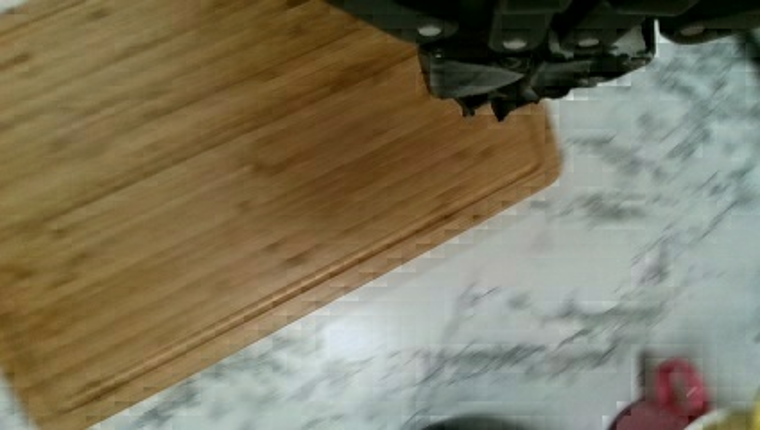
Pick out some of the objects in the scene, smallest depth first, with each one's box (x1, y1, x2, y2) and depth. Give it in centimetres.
wooden cutting board: [0, 0, 559, 430]; 39.1 cm
red mug: [609, 358, 710, 430]; 40.7 cm

